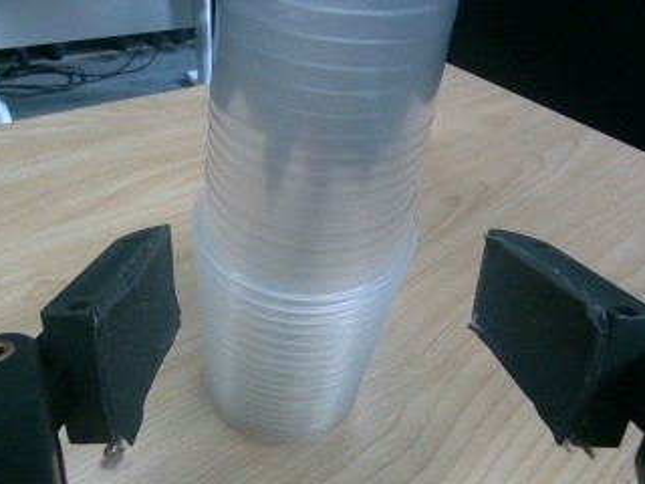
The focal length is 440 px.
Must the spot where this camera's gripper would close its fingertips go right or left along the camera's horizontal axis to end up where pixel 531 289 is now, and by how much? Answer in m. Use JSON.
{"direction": "right", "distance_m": 0.038}

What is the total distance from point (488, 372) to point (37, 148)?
1.086 feet

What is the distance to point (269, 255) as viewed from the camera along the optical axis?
11.4 centimetres

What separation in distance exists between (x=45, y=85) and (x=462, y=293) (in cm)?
189.1

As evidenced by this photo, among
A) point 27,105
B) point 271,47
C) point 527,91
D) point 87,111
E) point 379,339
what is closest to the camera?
point 271,47

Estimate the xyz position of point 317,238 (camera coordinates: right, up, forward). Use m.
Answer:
(-0.001, 0.001, 0.111)

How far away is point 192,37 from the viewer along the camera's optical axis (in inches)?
78.55

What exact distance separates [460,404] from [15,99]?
6.061ft

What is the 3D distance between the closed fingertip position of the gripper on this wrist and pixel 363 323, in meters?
0.033

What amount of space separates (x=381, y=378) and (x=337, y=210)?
0.125m

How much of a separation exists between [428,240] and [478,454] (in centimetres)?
13.5

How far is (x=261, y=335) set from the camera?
13.1cm

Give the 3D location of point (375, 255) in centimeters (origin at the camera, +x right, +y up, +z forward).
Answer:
(1.4, -0.4, 12.2)

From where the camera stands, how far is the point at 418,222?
30.0cm

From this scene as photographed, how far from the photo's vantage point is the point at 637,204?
357 mm

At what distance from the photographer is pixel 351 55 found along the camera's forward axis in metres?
0.087

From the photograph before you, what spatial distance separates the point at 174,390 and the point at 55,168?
7.76 inches

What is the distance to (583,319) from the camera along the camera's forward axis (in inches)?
2.86

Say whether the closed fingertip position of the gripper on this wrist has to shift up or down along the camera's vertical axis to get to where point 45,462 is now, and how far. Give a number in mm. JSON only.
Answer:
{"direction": "down", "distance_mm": 17}

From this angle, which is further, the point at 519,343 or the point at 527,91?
the point at 527,91

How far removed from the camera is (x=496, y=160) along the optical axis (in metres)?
0.381

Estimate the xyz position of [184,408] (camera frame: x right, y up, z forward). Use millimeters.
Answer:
(-59, -71, 180)

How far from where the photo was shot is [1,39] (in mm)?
1240

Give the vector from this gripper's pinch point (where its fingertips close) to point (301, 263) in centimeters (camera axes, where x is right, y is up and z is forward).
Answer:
(-0.6, 0.1, 0.2)

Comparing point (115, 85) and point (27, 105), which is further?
point (115, 85)

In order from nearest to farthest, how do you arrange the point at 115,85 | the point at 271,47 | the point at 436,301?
the point at 271,47 → the point at 436,301 → the point at 115,85
